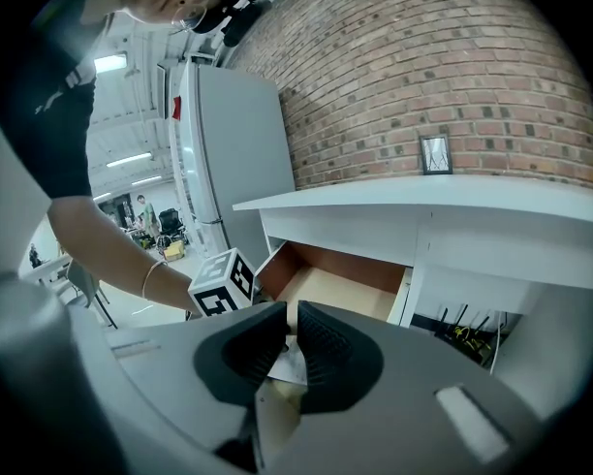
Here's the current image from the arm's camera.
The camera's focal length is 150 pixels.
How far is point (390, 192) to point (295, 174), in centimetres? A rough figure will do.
Around 95 centimetres.
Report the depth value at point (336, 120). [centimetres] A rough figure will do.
About 61 centimetres.
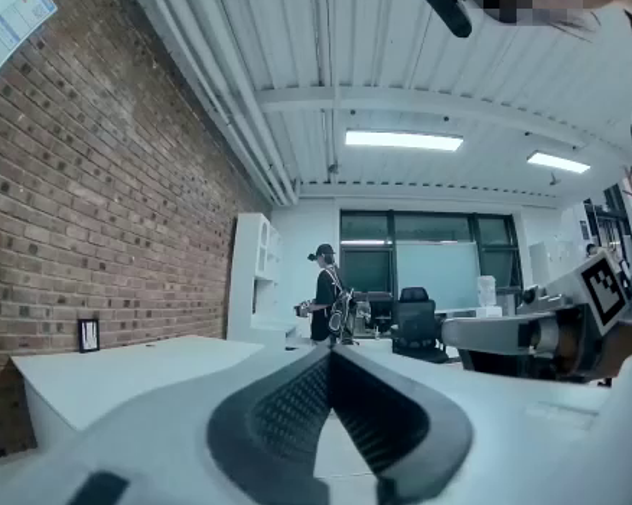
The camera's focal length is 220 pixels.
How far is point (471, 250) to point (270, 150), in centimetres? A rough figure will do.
Around 368 centimetres.
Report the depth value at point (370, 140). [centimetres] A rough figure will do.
About 187 centimetres.
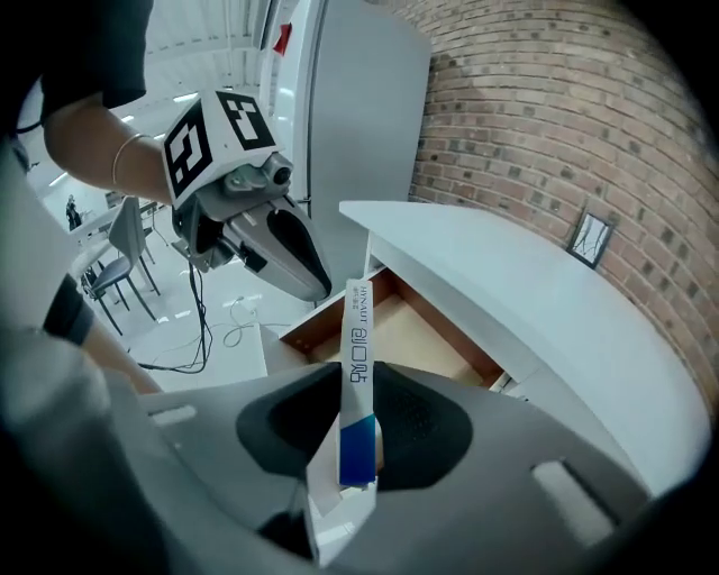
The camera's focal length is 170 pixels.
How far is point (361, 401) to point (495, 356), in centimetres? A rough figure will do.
Around 16 centimetres.
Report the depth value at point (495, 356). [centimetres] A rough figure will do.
About 15 centimetres.
